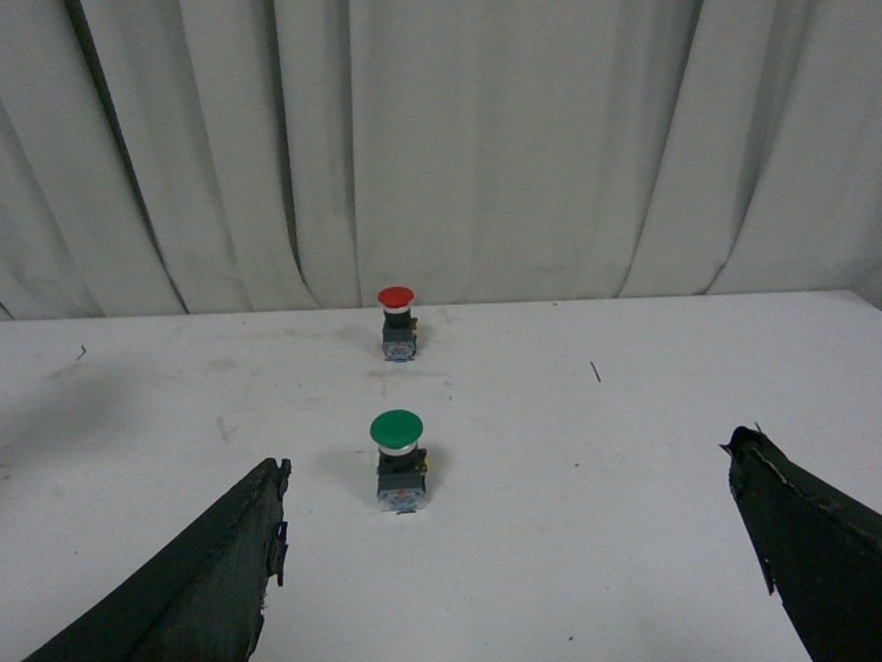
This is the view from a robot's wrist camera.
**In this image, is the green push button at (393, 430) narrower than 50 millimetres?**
Yes.

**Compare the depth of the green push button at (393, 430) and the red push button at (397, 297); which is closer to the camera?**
The green push button.

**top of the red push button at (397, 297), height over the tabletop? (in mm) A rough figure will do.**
75 millimetres.

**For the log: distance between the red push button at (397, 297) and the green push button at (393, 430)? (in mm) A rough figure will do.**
215 millimetres.

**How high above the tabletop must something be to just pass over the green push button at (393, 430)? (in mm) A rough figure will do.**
77 millimetres.

